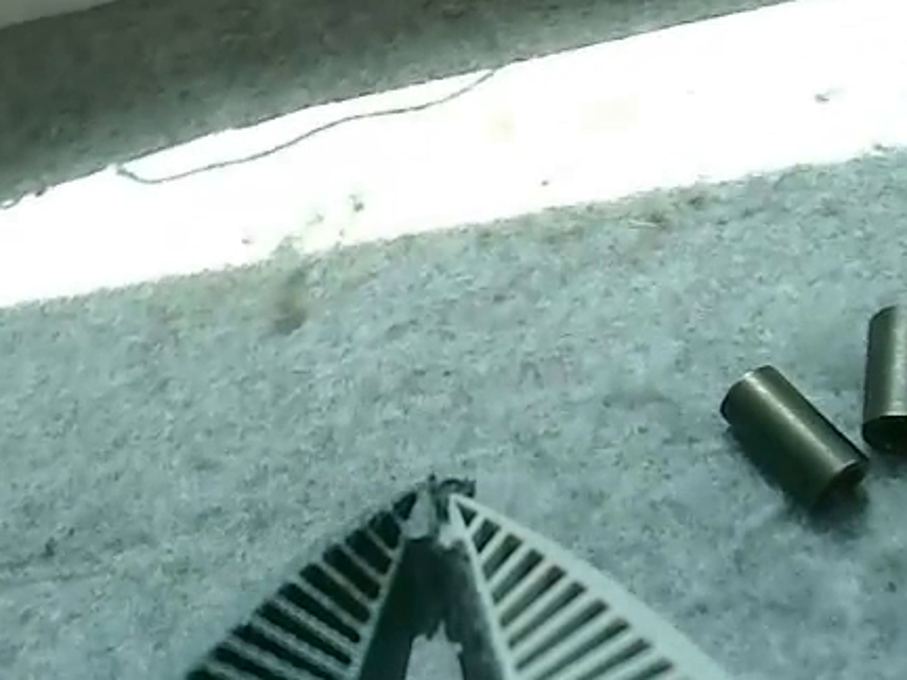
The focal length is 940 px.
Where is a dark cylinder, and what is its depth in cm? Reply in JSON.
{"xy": [784, 435], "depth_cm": 22.3}
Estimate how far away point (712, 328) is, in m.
0.26
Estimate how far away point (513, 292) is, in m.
0.29
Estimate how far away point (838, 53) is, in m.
0.32
